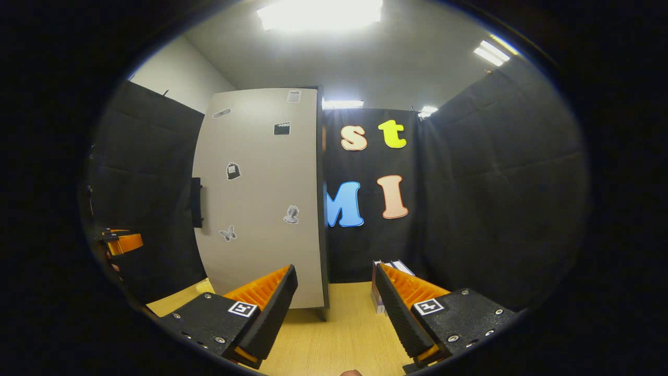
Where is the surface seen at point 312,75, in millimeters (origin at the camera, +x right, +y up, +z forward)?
(-296, 1676, 1614)

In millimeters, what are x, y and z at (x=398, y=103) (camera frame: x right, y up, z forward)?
(986, 1563, 2101)

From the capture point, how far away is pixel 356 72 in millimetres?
1540

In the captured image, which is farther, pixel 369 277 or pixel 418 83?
pixel 418 83

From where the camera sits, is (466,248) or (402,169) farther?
(402,169)

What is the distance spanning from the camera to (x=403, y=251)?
2.810 ft

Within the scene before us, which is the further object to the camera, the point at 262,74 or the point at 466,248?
the point at 262,74

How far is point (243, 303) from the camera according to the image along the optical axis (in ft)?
0.21

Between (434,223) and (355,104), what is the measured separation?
87.51 inches

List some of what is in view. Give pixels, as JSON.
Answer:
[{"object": "handle", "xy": [197, 203]}]

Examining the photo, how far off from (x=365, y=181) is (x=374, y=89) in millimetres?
1835

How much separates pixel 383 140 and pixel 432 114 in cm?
41.5

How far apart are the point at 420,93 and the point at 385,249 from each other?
2361 mm

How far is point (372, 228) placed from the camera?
2.902 feet

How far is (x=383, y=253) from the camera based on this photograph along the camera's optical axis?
85.7 cm

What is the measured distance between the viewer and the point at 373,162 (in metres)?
0.96

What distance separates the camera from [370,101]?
2.14m

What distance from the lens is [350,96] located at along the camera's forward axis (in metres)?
2.07
